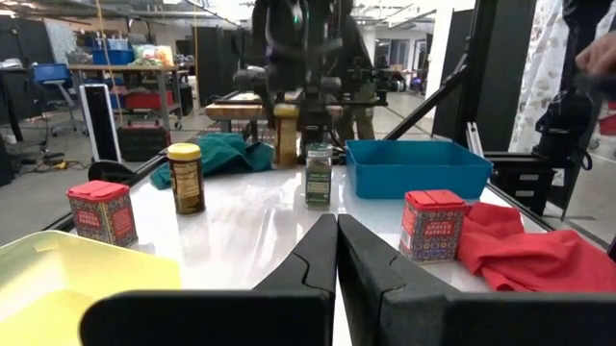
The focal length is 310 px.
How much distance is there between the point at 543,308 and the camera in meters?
0.035

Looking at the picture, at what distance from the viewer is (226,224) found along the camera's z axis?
0.497 meters

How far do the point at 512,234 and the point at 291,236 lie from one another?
1.042 ft

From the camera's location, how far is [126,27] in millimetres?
4352

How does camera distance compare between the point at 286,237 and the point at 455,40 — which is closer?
the point at 286,237

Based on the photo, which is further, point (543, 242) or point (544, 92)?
point (544, 92)

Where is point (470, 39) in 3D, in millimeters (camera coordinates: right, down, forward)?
(354, -301, 683)

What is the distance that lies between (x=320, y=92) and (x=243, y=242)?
26.6 centimetres

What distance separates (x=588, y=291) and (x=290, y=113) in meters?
0.457

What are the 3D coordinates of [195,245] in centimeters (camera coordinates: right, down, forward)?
(-16.2, 9.9, 44.1)

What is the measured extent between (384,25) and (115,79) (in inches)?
152.54

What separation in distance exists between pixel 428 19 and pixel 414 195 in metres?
4.650

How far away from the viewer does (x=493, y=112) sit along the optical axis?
3.246 meters

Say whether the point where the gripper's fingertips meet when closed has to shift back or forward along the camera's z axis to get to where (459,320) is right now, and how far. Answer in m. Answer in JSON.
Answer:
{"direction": "back", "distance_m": 0.073}

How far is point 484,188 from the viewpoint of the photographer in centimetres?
65.0

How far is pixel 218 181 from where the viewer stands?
26.40 inches

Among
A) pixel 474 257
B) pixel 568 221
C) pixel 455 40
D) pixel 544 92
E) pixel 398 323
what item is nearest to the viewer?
pixel 398 323

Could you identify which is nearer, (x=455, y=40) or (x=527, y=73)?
(x=527, y=73)

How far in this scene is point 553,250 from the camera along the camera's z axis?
1.205ft

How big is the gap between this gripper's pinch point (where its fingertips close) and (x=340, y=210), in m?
0.445

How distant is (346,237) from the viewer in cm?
8.4

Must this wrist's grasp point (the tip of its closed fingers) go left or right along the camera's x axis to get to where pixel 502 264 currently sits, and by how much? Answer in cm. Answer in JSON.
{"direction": "right", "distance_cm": 22.0}

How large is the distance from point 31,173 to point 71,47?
208.5 centimetres

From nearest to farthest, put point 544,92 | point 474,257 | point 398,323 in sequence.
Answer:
point 398,323 → point 474,257 → point 544,92

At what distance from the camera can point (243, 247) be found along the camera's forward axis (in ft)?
1.436

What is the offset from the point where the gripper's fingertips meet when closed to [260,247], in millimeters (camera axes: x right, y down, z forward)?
(-80, 82, 329)

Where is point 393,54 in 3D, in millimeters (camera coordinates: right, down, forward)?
(1165, -1707, 4353)
